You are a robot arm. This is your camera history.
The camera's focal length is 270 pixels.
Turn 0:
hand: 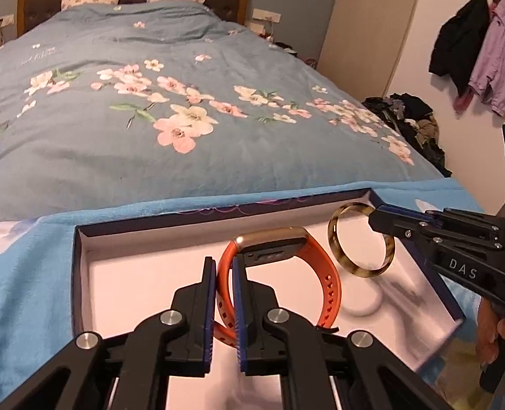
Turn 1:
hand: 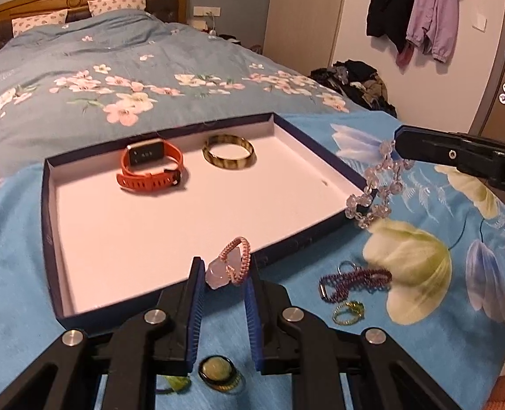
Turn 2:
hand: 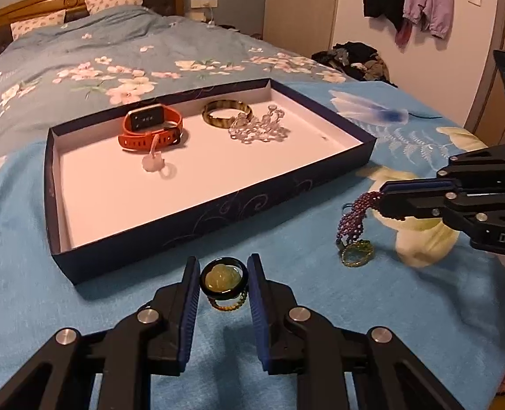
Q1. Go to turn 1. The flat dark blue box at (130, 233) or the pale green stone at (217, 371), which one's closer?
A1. the pale green stone

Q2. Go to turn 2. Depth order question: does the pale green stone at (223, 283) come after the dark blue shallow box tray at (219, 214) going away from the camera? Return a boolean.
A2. false

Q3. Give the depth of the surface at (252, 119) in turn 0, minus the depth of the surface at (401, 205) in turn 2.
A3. 427 mm

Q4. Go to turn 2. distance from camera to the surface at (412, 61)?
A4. 1311 mm

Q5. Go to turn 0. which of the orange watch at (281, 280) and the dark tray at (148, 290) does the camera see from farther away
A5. the orange watch

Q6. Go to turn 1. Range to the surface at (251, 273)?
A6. 107 mm

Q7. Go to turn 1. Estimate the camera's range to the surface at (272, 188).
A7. 288 mm

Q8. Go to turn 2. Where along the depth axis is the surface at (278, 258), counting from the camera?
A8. 181 mm

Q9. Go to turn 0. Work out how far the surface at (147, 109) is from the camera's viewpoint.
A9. 447 mm

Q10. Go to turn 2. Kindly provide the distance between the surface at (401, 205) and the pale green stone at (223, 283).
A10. 123 mm

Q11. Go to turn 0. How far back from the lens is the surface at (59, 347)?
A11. 131 mm

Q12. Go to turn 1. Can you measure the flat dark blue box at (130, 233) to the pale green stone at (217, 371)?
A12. 133 mm

